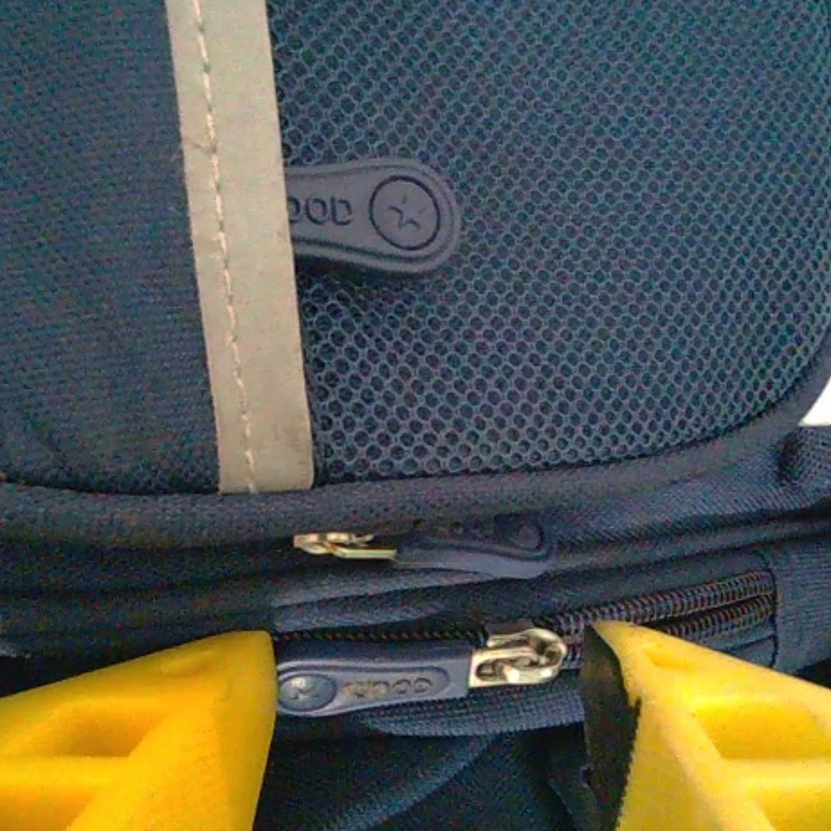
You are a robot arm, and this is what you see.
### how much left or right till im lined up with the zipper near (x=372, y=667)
6 mm to the left

